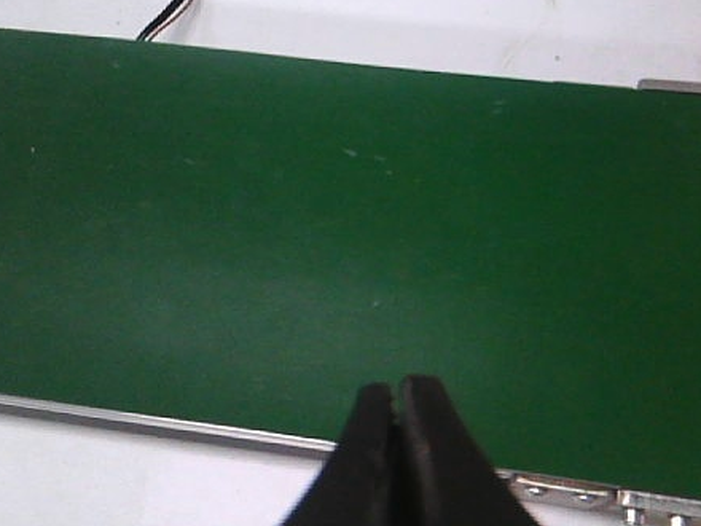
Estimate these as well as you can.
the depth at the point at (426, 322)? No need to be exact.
Roughly 0.28 m from the viewpoint.
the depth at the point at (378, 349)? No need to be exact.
Roughly 0.27 m from the viewpoint.
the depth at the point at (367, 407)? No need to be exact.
Roughly 0.11 m from the viewpoint.
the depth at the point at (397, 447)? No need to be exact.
Roughly 0.10 m from the viewpoint.
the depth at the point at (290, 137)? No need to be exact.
Roughly 0.31 m from the viewpoint.
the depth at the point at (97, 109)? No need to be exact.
Roughly 0.32 m from the viewpoint.
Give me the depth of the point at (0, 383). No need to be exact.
Around 0.29 m.
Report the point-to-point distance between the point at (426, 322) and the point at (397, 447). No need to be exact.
They're about 0.18 m apart.
